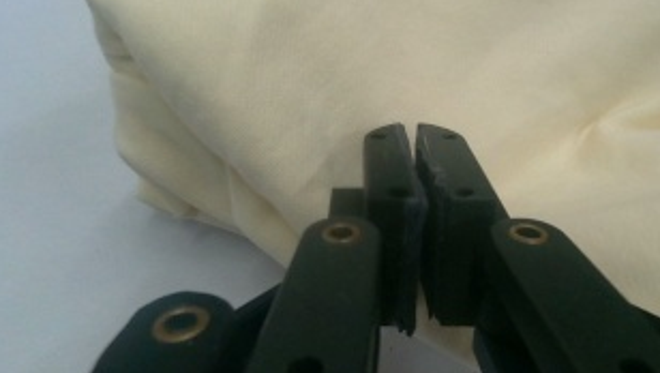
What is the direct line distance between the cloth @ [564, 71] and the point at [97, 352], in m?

The distance is about 0.135 meters.

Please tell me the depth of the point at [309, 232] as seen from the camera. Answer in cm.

Roughly 7.7 centimeters.

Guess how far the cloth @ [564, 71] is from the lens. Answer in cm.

Looks like 11.1 centimeters.

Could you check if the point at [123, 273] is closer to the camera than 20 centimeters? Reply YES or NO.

YES

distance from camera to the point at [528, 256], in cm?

Its depth is about 6.8 centimeters.

